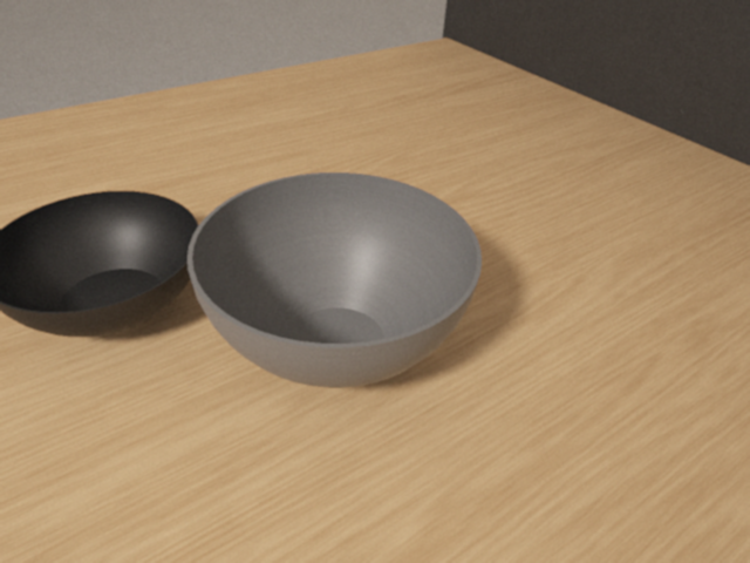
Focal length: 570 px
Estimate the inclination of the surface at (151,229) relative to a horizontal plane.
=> 55°
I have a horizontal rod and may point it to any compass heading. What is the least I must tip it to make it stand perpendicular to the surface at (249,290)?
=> 38°
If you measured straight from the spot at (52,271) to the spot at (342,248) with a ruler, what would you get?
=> 241 mm
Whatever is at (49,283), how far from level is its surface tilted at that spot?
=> 41°
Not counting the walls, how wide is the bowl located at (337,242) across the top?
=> 190 mm
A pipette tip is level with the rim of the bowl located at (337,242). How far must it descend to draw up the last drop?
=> 94 mm
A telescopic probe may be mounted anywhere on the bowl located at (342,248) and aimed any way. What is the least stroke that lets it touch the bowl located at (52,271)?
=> 19 mm
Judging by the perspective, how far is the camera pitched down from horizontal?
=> 40°
